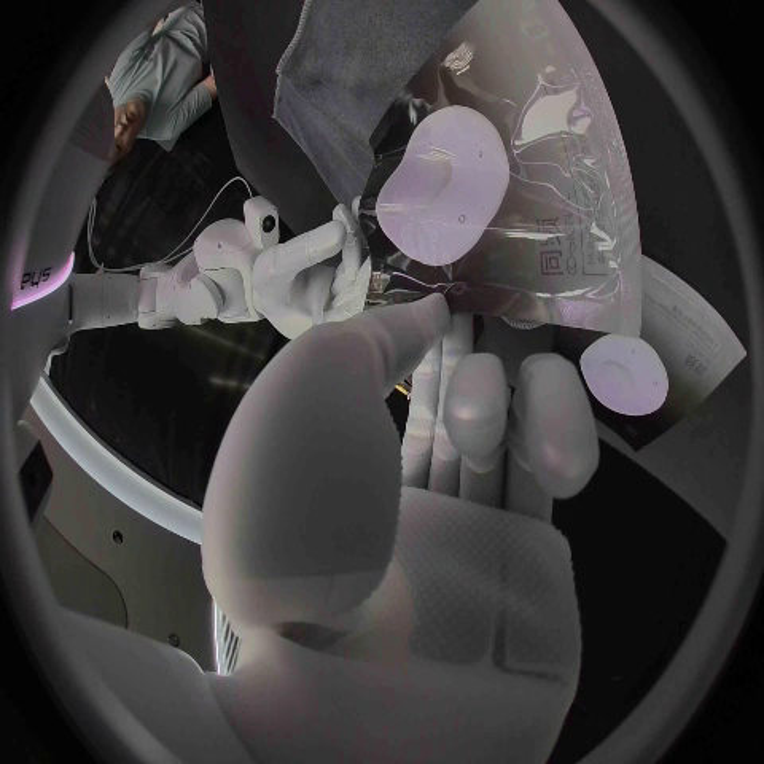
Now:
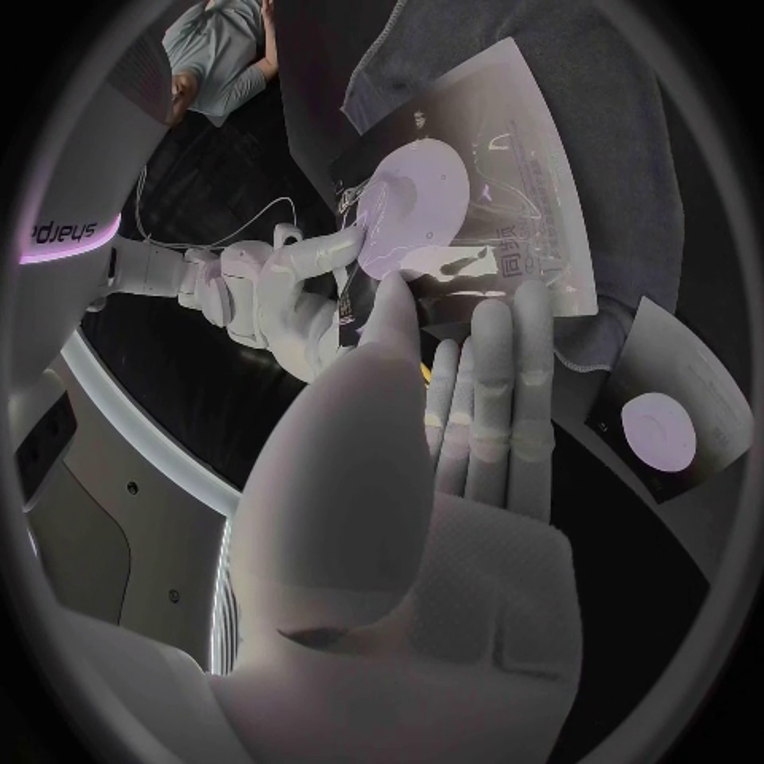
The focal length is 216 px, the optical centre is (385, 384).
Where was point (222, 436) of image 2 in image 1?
[199, 468]
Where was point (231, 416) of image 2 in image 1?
[206, 445]
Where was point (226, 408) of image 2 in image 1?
[200, 438]
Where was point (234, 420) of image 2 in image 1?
[209, 449]
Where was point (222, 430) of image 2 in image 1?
[198, 461]
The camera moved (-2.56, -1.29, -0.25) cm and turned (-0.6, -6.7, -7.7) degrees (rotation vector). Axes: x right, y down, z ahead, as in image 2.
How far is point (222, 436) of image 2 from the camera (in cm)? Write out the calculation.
In image 1: (199, 468)
Lens distortion: too large to triangulate
Depth ≈ 118.7 cm
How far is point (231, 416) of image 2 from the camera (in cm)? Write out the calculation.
In image 1: (206, 445)
Lens distortion: too large to triangulate
Depth ≈ 115.9 cm
